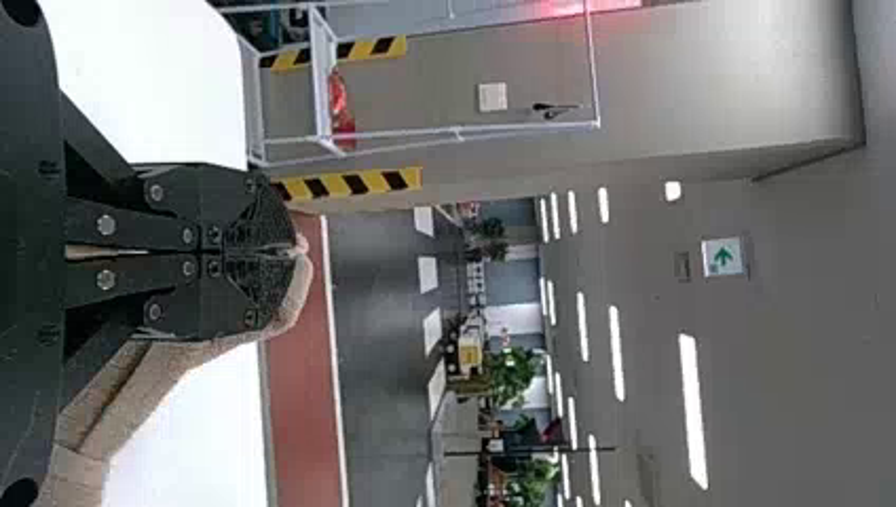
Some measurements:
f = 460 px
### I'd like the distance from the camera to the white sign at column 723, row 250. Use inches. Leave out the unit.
110.6

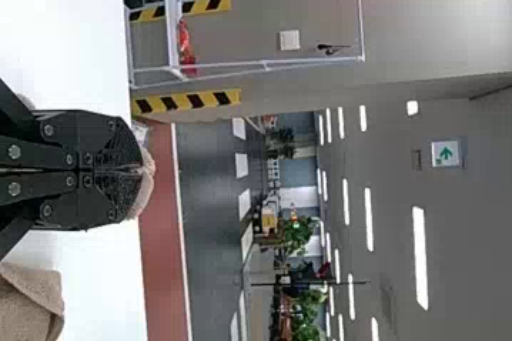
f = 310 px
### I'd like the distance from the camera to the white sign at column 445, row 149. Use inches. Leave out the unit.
108.2

